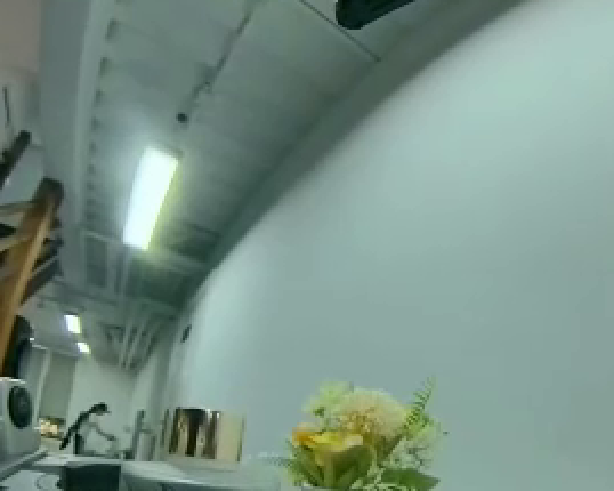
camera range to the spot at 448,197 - 73.3 centimetres
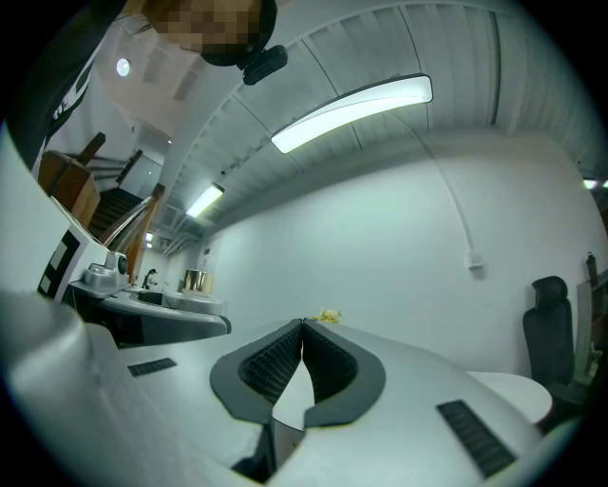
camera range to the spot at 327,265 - 108.6 centimetres
